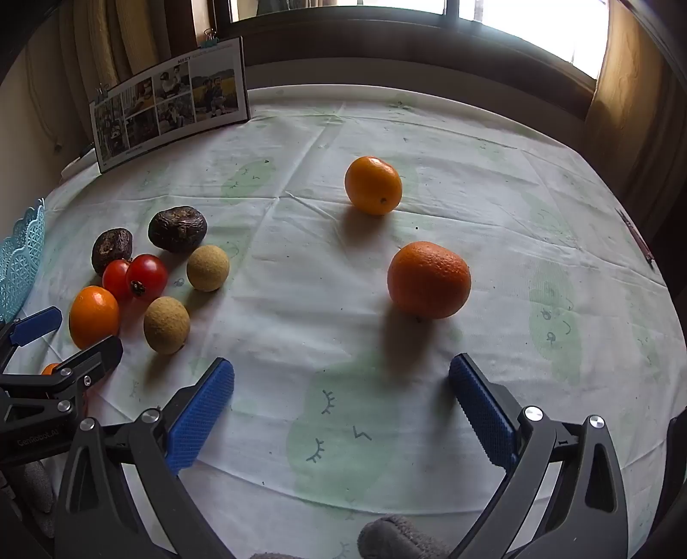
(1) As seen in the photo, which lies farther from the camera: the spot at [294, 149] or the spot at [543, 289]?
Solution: The spot at [294, 149]
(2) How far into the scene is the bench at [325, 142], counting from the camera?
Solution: 24.4 cm
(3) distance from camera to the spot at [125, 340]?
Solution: 12.0 cm
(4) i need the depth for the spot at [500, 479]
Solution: 7.6 cm
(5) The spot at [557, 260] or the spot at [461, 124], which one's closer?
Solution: The spot at [557, 260]
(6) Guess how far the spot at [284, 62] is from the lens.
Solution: 51.1 cm
